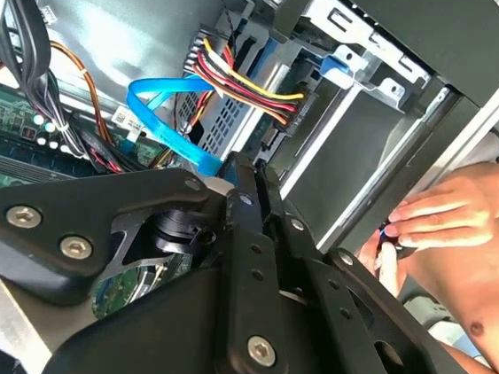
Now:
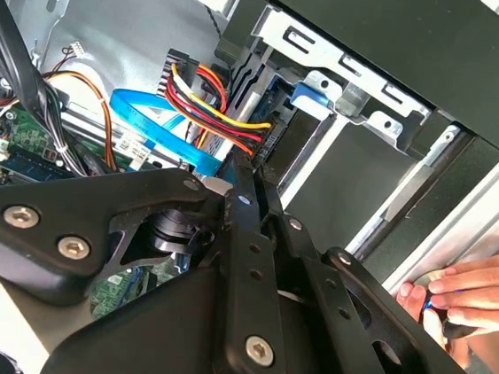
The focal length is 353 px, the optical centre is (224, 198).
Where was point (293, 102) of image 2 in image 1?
[325, 74]
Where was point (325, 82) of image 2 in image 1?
[350, 55]
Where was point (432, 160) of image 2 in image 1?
[427, 117]
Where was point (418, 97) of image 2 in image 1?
[425, 66]
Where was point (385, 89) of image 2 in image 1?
[400, 60]
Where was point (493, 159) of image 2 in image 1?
[472, 114]
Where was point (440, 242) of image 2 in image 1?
hidden
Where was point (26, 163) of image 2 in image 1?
[4, 144]
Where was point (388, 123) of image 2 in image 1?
[394, 88]
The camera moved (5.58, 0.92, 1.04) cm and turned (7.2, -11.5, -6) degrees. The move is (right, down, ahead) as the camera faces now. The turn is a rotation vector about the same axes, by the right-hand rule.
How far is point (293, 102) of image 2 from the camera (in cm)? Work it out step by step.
Match in image 1: (325, 74)
Lens distortion: small
With the camera's turn undone = (325, 74) rotated by (-7.2, 11.5, 6) degrees = (413, 129)
Disparity in x = 413 - 293 = 120 px
Pixels from centre = 413 - 224 = 189 px
Depth = (focal length · move right - pixels from centre · move ahead) / disparity = (353 · 5.58 - 189 · 1.04) / 120 = (1969.74 - 196.56) / 120 = 1773.18 / 120 = 14.8 cm
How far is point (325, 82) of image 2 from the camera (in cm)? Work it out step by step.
Match in image 1: (350, 55)
Lens distortion: small
With the camera's turn undone = (350, 55) rotated by (-7.2, 11.5, 6) degrees = (443, 111)
Disparity in x = 443 - 325 = 118 px
Pixels from centre = 443 - 224 = 219 px
Depth = (focal length · move right - pixels from centre · move ahead) / disparity = (353 · 5.58 - 219 · 1.04) / 118 = (1969.74 - 227.76) / 118 = 1741.98 / 118 = 14.8 cm
